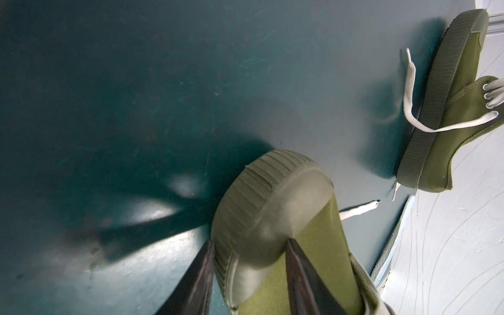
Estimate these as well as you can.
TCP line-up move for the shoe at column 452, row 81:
right: 28.0 cm, up: 6.1 cm
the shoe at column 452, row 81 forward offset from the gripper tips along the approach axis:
19.6 cm
